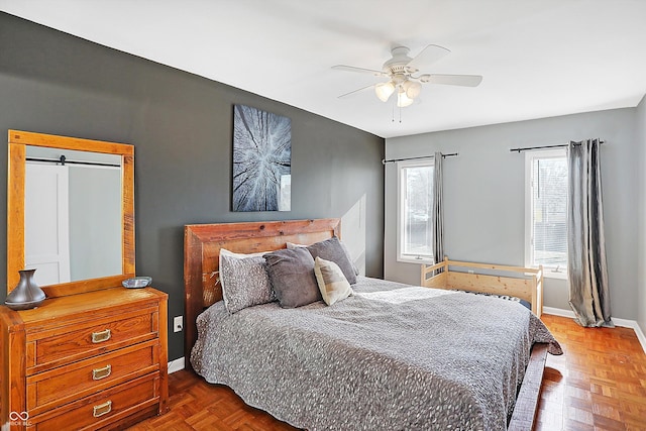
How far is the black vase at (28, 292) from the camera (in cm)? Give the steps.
Opposite edges: (5, 299), (46, 298)
Actual size ≈ 21.9 cm
Size in pixels = √((46 − 5)² + (299 − 298)²) = 41 px
Focal length ≈ 350 px
Distance from the camera = focal length × actual size / size in pixels = 350 × 21.9 / 41 = 187.0 cm
